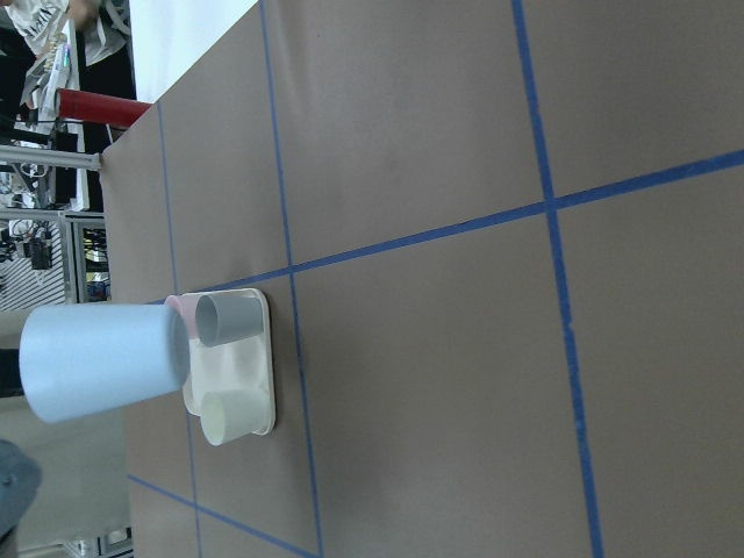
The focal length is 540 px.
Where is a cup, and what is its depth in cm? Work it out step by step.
Location: (228, 319)
Edges: (195, 321), (261, 315)
Apparent size = √((261 - 195)² + (321 - 315)²) = 66 px
Actual size ≈ 9.9 cm
Distance = focal length × actual size / apparent size = 540 × 9.9 / 66 = 81.0 cm
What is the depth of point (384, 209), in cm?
60.6
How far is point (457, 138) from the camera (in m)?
0.527
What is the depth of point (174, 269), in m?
1.045
